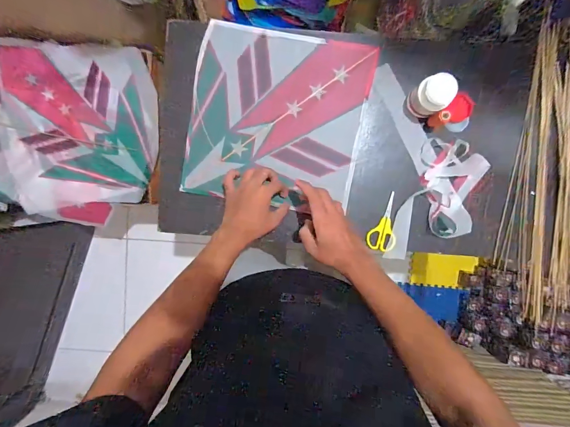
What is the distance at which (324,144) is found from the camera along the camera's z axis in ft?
2.01

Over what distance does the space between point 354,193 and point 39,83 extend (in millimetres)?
868

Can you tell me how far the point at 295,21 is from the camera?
1129 millimetres

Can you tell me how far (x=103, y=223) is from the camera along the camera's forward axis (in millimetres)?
1003

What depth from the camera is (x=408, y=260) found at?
4.537 ft

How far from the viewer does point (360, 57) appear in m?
0.59

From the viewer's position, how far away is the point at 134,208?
137.1 cm

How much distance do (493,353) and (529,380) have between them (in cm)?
12.3

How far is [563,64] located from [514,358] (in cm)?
101.8

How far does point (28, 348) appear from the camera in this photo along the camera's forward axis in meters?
1.26

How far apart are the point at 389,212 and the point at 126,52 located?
2.535ft

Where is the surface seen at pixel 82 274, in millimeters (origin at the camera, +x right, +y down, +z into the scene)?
(-874, 265, 1380)

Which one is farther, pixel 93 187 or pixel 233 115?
pixel 93 187

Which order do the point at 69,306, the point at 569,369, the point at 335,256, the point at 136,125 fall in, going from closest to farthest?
the point at 335,256 < the point at 136,125 < the point at 569,369 < the point at 69,306

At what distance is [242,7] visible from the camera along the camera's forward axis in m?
1.11

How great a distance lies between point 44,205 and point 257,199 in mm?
731

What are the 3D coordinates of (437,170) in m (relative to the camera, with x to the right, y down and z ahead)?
(0.289, -0.081, 0.604)

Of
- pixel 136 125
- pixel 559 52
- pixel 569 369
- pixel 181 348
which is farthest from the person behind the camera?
pixel 569 369

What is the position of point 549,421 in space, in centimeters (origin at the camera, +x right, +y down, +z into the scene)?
(84.8, 66.7, 102.4)

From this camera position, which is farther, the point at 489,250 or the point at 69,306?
the point at 69,306

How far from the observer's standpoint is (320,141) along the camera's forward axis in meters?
0.61

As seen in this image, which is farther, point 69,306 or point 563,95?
point 69,306

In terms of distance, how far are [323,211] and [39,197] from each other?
2.748 feet
